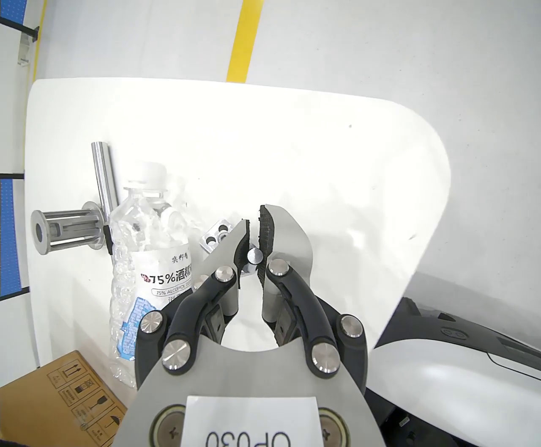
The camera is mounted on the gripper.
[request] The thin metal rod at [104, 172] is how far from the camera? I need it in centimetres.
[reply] 21.7 centimetres
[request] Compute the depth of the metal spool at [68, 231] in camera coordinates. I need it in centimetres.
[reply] 20.1 centimetres
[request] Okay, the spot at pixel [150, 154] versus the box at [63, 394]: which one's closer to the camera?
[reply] the spot at pixel [150, 154]
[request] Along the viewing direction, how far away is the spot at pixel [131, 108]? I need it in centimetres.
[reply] 20.4 centimetres
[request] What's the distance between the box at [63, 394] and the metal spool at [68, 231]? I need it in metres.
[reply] 0.255 metres
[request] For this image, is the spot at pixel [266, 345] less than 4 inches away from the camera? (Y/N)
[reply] N
